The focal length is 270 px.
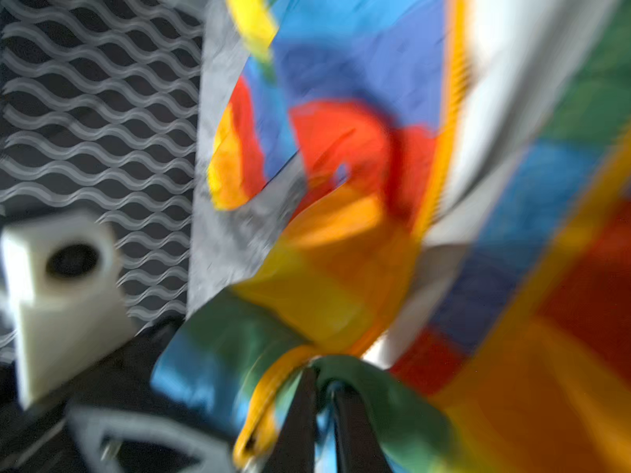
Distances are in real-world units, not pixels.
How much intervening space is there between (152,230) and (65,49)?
340mm

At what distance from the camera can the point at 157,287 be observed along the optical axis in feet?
2.13

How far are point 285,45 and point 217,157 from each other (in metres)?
0.26

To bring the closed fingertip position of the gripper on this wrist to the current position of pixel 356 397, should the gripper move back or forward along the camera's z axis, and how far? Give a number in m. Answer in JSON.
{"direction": "back", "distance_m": 0.019}

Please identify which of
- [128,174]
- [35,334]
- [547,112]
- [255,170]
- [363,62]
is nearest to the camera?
[547,112]

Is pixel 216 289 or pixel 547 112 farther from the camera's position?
pixel 216 289

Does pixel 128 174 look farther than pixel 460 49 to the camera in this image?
Yes

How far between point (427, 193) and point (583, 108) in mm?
63

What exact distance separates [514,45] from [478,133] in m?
0.03

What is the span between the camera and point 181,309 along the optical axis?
2.272 ft

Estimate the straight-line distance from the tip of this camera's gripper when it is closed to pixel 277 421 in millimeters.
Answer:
23

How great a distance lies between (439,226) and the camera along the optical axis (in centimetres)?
13.0

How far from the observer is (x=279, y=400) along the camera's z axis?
0.10 m

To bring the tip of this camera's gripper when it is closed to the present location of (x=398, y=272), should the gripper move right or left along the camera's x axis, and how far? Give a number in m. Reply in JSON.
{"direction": "right", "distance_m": 0.045}

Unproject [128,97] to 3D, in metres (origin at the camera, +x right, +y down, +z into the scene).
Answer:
(-0.381, -0.266, 0.550)

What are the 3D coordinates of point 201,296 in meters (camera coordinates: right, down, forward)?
(-0.229, 0.113, 0.549)

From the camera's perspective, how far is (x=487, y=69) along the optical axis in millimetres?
100

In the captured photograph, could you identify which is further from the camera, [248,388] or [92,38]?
[92,38]

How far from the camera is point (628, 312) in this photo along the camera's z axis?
8.5 cm

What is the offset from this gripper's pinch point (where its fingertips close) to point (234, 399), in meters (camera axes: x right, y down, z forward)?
(-0.034, 0.010, 0.009)

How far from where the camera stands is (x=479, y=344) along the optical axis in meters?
0.12

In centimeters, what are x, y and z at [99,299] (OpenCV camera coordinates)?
(-11.0, 3.0, 14.1)

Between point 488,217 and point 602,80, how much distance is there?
0.188 feet

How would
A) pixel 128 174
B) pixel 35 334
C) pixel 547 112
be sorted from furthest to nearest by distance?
1. pixel 128 174
2. pixel 35 334
3. pixel 547 112

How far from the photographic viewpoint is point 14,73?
45.4 cm

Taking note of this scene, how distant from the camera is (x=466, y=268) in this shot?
124mm

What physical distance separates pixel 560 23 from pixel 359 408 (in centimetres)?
14.0
